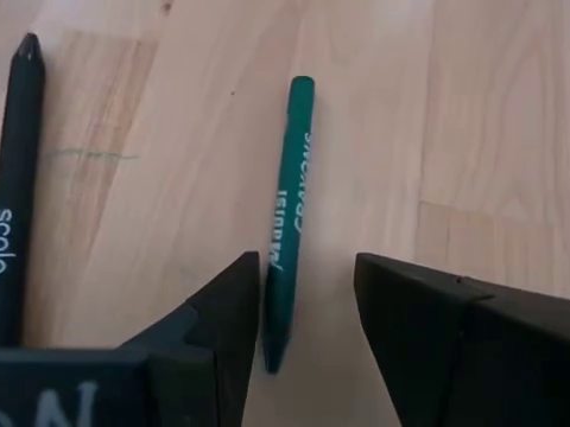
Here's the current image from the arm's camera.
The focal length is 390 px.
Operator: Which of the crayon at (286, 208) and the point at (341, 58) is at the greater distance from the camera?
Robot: The point at (341, 58)
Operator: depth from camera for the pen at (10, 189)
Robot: Approx. 11.0 centimetres
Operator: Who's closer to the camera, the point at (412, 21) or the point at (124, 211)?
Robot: The point at (124, 211)
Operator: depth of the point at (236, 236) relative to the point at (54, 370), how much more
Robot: Approx. 8.3 centimetres
